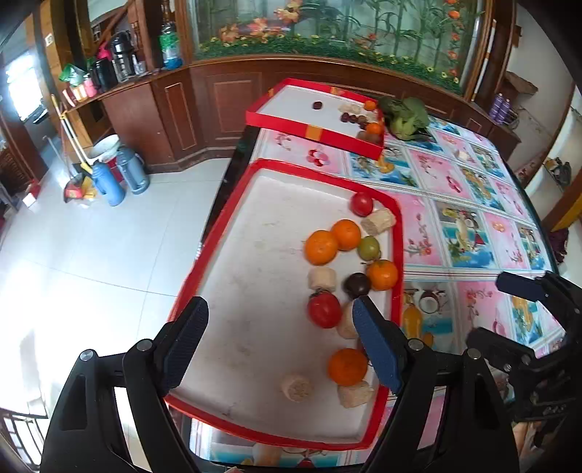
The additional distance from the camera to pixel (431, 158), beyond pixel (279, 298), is 6.6 in.
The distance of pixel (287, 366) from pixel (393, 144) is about 17.7 in.
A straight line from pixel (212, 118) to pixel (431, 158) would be 51.8 in long.
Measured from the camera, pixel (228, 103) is 46.3 in away.
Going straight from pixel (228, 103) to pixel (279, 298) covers 52.9 in.
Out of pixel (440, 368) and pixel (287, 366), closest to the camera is pixel (440, 368).
